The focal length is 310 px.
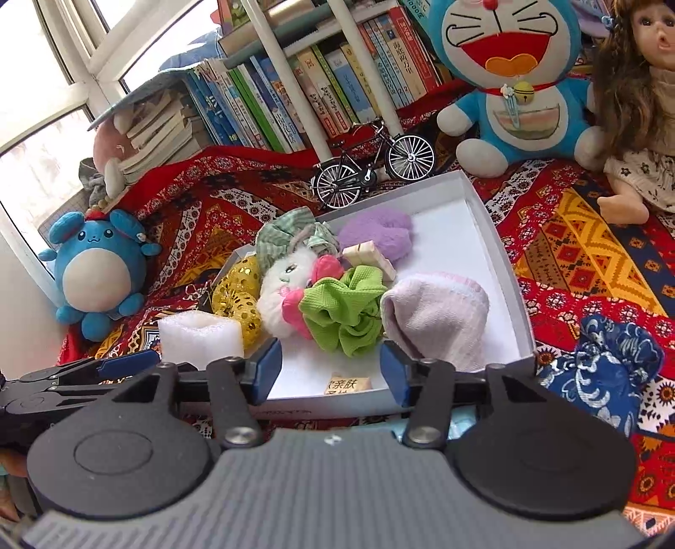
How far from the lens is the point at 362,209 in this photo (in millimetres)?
342

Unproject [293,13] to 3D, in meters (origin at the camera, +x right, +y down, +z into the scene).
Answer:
(-0.059, -0.376, 0.347)

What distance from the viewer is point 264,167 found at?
0.466 m

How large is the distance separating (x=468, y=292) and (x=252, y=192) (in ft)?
1.359

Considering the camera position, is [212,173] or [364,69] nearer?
[364,69]

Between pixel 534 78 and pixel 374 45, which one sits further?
pixel 374 45

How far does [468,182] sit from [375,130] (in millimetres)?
190

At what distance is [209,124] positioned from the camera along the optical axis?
1.460ft

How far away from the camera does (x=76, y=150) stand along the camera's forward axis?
22.60 inches

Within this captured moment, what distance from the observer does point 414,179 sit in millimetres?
401

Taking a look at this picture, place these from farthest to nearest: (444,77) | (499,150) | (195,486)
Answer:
(444,77)
(499,150)
(195,486)

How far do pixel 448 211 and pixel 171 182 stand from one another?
42.5cm

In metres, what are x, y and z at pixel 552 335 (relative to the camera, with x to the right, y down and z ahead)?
(0.137, 0.041, 0.159)

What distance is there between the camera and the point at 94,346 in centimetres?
49.1

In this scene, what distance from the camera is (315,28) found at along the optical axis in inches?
14.17

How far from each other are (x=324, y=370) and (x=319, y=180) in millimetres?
300

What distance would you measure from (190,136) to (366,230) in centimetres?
34.1

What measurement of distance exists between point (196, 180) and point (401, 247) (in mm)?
361

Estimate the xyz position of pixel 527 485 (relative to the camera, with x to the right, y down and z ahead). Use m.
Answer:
(0.033, 0.037, 0.036)

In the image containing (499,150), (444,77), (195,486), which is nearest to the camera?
(195,486)

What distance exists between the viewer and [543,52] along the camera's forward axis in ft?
0.646

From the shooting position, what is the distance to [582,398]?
0.327 ft

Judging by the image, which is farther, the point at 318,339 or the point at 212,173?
the point at 212,173
